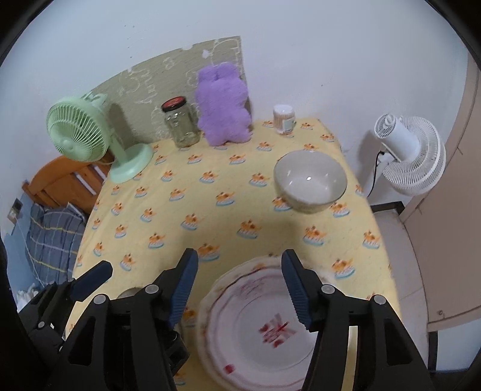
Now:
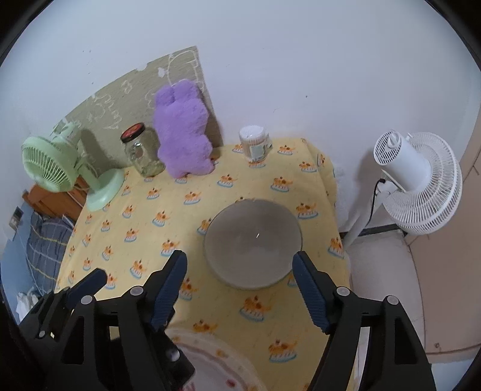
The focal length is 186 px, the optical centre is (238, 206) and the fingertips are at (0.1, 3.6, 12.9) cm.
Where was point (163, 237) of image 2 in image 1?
[215, 190]
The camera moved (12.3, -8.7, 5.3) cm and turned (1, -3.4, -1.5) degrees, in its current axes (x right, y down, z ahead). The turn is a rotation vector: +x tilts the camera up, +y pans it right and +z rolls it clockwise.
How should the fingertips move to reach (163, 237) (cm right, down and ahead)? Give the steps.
In image 1: (215, 190)
Lens distortion: too large to triangulate
Depth by eye ≈ 34.0 cm
Right of the camera ≈ -14.9 cm
Down from the camera ≈ 6.1 cm
From the fingertips = (right, down, depth) - fingertips = (-14.9, 6.1, 34.0) - (0.1, 3.6, 12.9) = (-15.0, 2.5, 21.1) cm
Between the fingers? no
